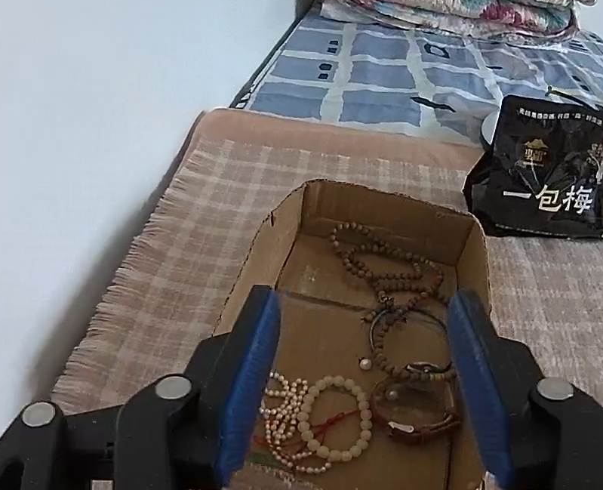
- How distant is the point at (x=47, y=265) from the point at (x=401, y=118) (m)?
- 0.530 meters
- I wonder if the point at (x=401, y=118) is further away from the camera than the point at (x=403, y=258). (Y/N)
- Y
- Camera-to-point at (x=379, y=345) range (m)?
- 0.339 meters
